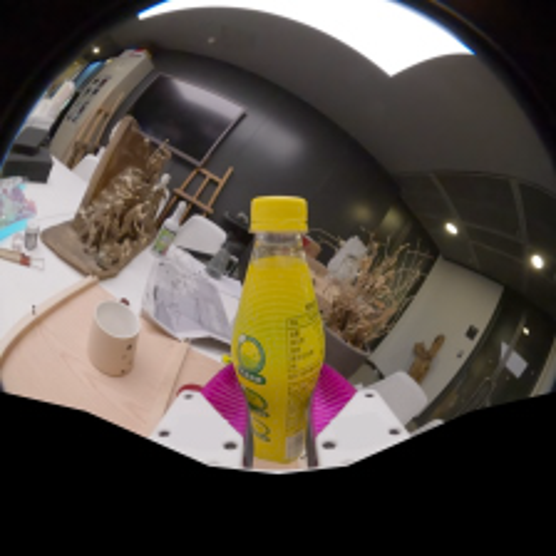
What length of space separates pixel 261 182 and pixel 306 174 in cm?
55.4

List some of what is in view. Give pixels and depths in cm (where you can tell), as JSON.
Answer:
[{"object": "small pale cup", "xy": [115, 336], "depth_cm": 22.6}, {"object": "bottle", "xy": [276, 336], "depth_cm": 10.0}, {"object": "bright ceiling light panel", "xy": [373, 26]}, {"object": "round tan table", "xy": [63, 373]}]

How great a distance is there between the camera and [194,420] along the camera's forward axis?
0.243 feet

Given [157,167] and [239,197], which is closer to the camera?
[157,167]

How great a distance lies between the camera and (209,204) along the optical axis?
7.341ft

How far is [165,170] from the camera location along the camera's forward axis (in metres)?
2.038

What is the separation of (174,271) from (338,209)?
2377 mm

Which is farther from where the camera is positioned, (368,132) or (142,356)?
(368,132)

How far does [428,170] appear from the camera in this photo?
1.839 meters

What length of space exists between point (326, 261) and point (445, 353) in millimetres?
2595

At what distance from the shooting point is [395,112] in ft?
4.506

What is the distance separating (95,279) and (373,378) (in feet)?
13.308

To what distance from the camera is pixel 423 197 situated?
2.444m

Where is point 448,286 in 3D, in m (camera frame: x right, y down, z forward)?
(3.171, 0.175, 3.120)

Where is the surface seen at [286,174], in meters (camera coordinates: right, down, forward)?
(0.098, -1.206, 2.364)

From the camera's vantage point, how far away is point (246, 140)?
2146 mm

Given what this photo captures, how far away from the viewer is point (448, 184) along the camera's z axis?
1.744 meters

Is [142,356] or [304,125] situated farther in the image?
[304,125]
